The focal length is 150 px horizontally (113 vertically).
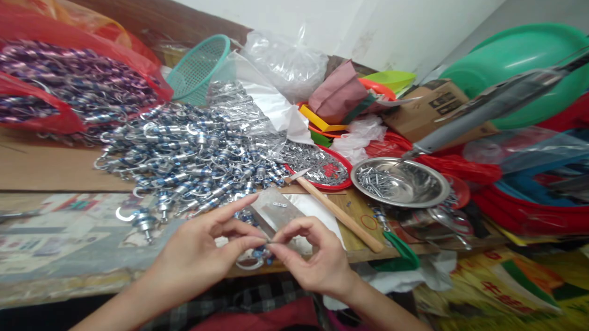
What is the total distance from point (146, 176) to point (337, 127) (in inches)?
21.20

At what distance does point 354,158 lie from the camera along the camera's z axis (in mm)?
503

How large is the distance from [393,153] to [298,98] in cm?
41.0

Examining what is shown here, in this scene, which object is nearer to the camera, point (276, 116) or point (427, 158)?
point (276, 116)

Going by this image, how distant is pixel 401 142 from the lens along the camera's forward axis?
20.03 inches

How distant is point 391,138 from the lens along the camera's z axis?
51.6 cm

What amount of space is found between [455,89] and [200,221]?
636 mm

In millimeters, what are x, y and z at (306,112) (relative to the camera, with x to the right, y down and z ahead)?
(38, -236, 499)

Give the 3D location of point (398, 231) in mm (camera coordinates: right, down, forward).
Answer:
(238, 202, 349)

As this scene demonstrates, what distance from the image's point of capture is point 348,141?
1.626ft

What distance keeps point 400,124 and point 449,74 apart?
213 millimetres

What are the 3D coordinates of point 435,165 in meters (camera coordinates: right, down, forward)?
(0.433, 0.000, 0.478)

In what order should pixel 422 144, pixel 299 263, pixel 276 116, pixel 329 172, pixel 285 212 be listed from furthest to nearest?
pixel 329 172, pixel 276 116, pixel 422 144, pixel 285 212, pixel 299 263

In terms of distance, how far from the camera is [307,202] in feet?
1.129

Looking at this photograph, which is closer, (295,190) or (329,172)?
(295,190)

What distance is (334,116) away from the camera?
491mm

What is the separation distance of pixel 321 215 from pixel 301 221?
0.183m

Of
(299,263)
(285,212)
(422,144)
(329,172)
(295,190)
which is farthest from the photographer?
(329,172)

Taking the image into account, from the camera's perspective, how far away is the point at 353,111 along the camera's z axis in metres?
0.423

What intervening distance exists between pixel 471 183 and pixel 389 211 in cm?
33.9

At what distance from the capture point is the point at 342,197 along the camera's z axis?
400 millimetres

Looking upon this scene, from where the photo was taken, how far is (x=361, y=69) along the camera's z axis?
570 millimetres
